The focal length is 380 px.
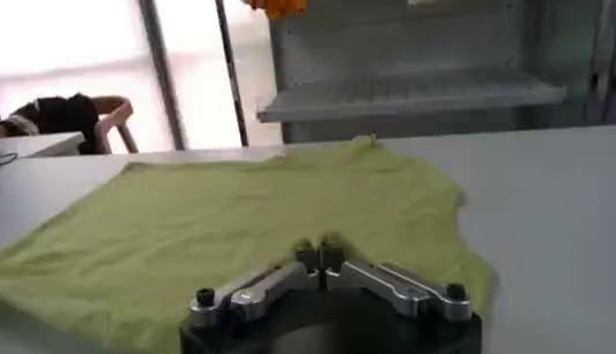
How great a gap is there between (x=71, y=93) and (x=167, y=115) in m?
0.612

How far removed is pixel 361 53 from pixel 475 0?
1.381 feet

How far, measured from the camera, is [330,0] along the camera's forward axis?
138.5cm

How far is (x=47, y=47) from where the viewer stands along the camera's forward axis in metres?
2.024

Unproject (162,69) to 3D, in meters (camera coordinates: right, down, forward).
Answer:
(-0.724, -0.533, 1.886)

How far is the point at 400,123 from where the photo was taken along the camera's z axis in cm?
146.9

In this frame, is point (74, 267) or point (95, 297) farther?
point (74, 267)

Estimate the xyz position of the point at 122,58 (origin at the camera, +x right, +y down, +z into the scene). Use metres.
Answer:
(-0.958, -0.612, 1.950)

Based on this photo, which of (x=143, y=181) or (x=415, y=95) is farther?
(x=415, y=95)

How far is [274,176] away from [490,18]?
3.774ft

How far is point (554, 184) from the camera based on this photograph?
1.382 feet

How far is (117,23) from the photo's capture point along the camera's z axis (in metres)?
1.881

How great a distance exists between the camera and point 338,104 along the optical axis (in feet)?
3.926

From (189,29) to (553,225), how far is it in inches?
70.67

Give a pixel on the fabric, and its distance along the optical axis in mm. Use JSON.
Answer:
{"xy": [236, 232], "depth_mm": 410}

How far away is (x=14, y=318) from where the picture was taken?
1.056 feet

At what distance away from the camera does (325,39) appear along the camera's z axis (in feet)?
4.730

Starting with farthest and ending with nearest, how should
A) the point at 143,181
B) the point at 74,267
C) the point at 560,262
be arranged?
the point at 143,181 > the point at 74,267 > the point at 560,262
